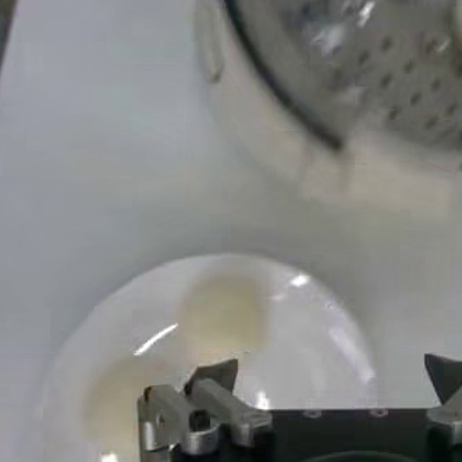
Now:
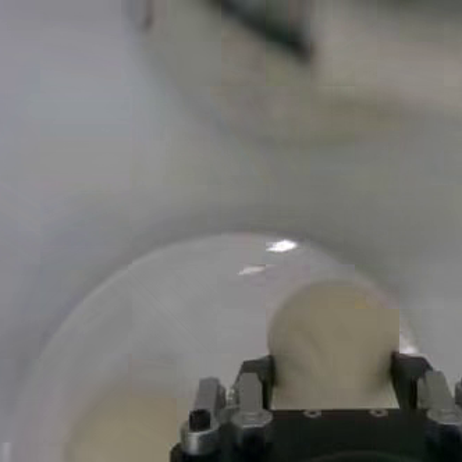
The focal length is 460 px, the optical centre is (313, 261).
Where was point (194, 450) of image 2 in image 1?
on the gripper
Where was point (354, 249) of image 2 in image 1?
[339, 283]
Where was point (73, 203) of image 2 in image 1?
[121, 205]
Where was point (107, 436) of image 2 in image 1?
[114, 399]
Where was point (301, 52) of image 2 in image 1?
[335, 146]
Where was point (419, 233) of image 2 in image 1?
[395, 278]
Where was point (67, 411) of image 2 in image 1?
[87, 373]
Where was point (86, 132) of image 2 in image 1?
[143, 149]
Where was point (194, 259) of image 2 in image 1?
[211, 270]
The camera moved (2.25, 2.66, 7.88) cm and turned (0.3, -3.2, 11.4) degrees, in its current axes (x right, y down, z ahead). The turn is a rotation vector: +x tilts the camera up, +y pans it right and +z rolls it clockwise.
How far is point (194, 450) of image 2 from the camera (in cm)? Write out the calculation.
In image 1: it moves with the camera, so can't triangulate
Depth by eye ≈ 14.6 cm
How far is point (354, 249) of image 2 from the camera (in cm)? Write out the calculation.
In image 1: (339, 283)
Lens distortion: small
With the camera's turn undone = (339, 283) rotated by (-0.3, 3.2, -11.4) degrees = (369, 277)
Disparity in y = 277 - 249 = 28 px
Pixels from centre = 277 - 261 = 16 px
Depth = (focal length * move down - pixels from centre * move ahead) / disparity = (460 * 2.66 - 16 * 7.88) / 28 = (1223.6 - 126.08) / 28 = 1097.52 / 28 = 39.2 cm
